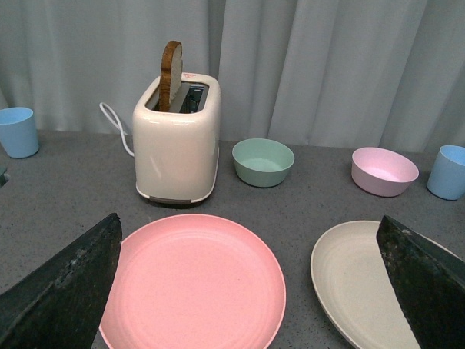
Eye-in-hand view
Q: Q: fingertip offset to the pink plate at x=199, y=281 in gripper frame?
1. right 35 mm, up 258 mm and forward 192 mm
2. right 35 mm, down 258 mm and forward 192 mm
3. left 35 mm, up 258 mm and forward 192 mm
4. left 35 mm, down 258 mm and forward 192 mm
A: 4. left 35 mm, down 258 mm and forward 192 mm
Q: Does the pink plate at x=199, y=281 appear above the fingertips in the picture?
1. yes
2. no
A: 2. no
